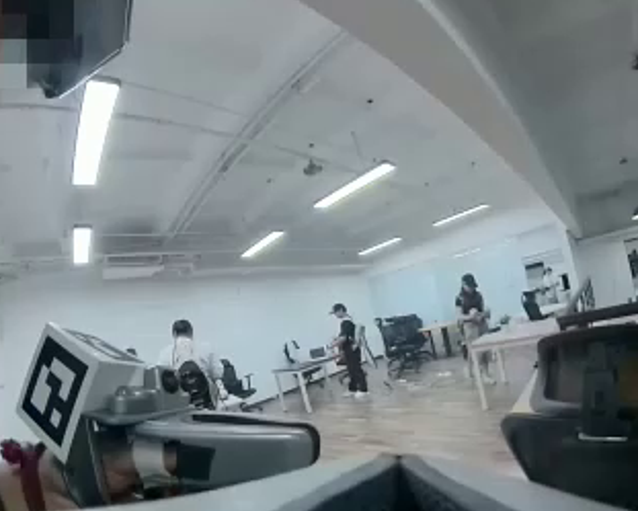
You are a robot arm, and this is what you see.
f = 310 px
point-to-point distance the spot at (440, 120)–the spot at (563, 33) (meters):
1.8
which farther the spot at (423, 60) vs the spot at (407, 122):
spot at (407, 122)
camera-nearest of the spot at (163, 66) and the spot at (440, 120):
spot at (163, 66)
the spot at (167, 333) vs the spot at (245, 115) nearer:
spot at (245, 115)
